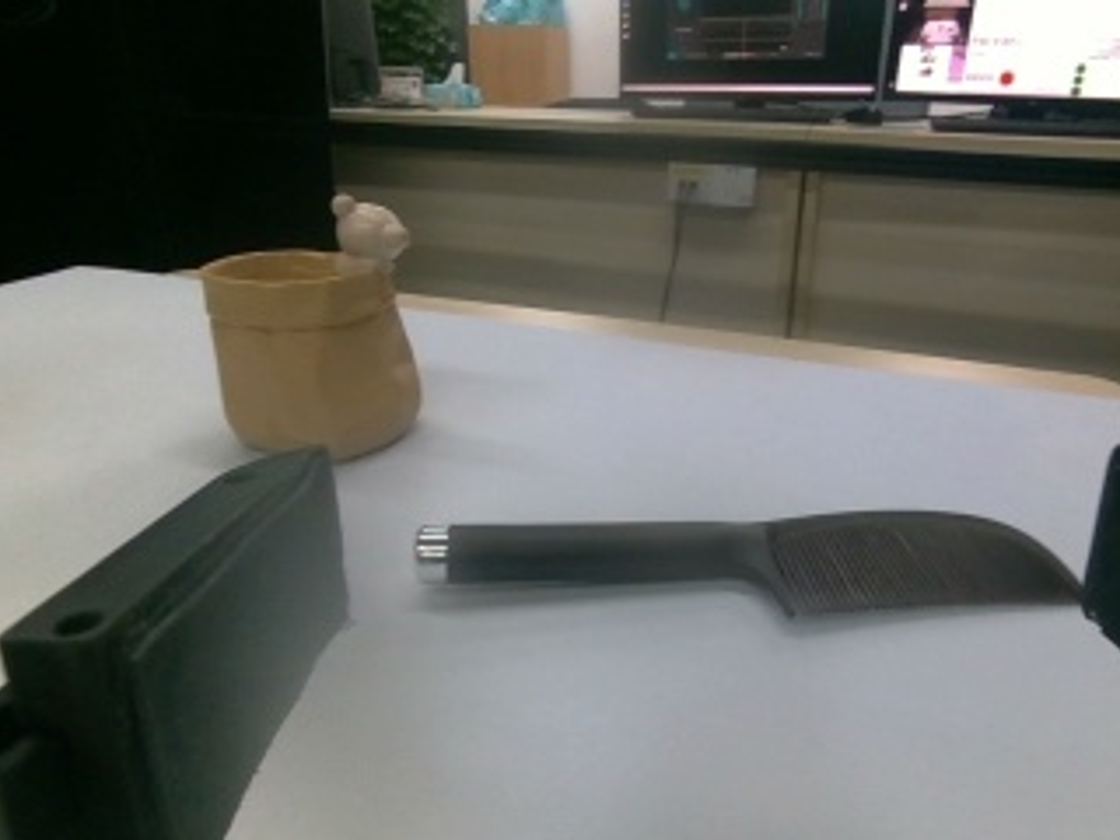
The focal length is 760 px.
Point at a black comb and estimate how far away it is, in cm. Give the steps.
Pixel: (883, 558)
Edges: (421, 576), (1051, 556)
Size in pixels = √((1051 − 421)² + (576 − 556)²) = 630 px
Actual size ≈ 21.1 cm
Depth = focal length × actual size ÷ size in pixels = 760 × 21.1 ÷ 630 = 25.5 cm
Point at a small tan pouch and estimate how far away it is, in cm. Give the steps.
Pixel: (316, 369)
Edges: (217, 369), (407, 336)
Size in pixels = √((407 − 217)² + (369 − 336)²) = 193 px
Actual size ≈ 7.9 cm
Depth = focal length × actual size ÷ size in pixels = 760 × 7.9 ÷ 193 = 31.1 cm
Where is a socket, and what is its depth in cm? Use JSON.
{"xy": [701, 183], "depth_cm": 149.5}
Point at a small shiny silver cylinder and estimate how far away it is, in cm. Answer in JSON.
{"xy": [428, 551], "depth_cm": 24.0}
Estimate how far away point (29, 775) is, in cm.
5.1
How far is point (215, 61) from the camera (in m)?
1.29
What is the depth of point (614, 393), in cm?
40.3
